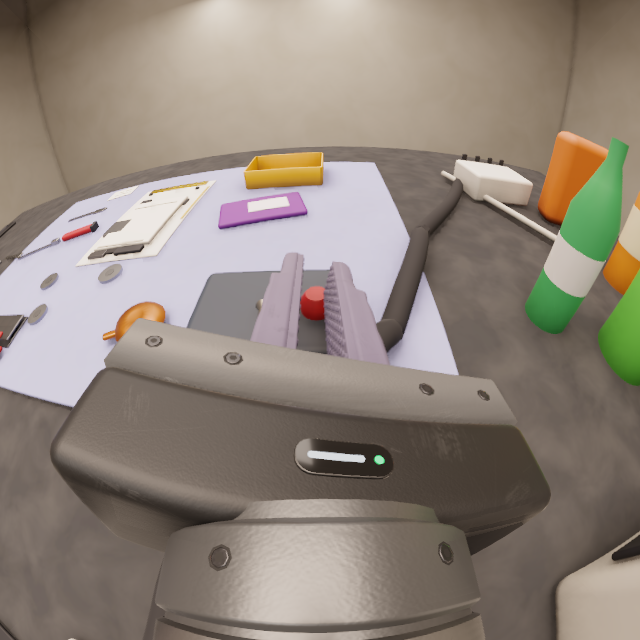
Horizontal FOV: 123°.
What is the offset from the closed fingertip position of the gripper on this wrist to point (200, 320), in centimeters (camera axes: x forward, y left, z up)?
(1.5, 8.0, -2.8)

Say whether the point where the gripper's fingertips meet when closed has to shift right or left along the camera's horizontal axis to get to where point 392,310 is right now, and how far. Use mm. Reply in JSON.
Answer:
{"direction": "right", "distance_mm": 61}

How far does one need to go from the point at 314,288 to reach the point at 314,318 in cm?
2.0

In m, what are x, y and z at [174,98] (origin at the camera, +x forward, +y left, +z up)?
(1.621, 1.092, 1.663)

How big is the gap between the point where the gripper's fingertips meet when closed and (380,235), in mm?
186

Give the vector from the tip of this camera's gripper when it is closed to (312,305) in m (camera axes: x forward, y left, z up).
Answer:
(0.005, 0.001, -0.019)

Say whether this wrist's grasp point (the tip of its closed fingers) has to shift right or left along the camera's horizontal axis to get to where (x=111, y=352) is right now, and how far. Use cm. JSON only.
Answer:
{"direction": "left", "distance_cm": 4.5}

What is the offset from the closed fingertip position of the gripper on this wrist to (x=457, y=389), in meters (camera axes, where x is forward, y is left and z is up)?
(-0.106, -0.043, -0.048)

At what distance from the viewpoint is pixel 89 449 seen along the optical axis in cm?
3.7

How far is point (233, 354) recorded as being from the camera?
6.9cm

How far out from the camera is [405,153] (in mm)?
642

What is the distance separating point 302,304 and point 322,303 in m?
0.01

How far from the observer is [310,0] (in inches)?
45.07

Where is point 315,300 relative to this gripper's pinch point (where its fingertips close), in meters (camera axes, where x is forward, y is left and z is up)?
(0.004, -0.001, -0.016)

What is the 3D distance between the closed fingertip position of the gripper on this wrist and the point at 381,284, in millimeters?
110

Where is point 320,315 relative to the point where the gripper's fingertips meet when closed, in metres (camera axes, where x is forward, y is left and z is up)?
(0.009, -0.004, -0.025)

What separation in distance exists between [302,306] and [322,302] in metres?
0.01

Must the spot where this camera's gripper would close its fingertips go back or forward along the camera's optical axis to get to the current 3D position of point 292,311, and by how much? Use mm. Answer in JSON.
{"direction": "back", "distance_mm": 68}

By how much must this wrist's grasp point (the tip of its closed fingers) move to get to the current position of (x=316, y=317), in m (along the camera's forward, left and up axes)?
(0.009, -0.001, -0.026)

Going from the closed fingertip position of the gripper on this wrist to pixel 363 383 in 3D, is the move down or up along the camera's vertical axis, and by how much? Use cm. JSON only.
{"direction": "down", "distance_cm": 4.3}
